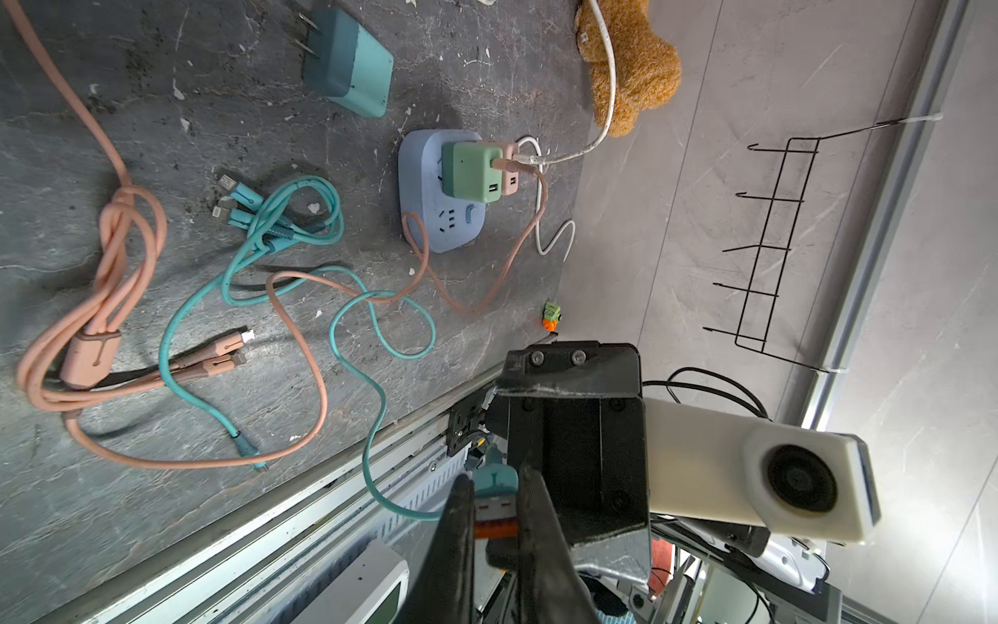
The vertical direction in the picture that takes the green adapter at (469, 178) to the teal adapter at (348, 66) is up.
To sit at the horizontal centre of the frame, the teal adapter at (348, 66) should move right.
